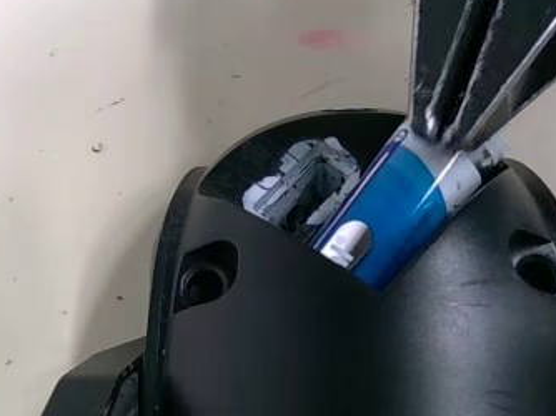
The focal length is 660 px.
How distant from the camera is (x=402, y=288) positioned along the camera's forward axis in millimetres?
79

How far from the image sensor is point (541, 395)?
7.4 centimetres

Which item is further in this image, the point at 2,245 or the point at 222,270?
the point at 2,245

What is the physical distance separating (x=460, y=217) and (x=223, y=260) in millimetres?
31

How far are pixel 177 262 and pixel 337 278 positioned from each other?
0.069 ft

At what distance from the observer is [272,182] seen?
0.091 metres

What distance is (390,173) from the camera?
3.33 inches

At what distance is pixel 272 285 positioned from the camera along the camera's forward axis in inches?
3.18

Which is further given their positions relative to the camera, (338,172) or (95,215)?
(95,215)

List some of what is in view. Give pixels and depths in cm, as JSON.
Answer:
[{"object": "battery", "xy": [395, 205], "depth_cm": 8.2}]

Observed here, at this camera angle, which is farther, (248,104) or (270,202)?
(248,104)

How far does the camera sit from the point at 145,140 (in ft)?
0.446

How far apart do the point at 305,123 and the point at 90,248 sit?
0.167ft

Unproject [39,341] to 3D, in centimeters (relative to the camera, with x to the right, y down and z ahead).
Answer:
(-4.2, 2.3, 11.3)

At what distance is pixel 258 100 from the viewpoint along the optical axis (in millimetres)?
139

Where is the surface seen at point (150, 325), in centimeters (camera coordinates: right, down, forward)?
(-1.6, 1.5, 8.2)

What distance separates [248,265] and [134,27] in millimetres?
90

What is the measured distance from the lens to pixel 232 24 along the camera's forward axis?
0.152 m
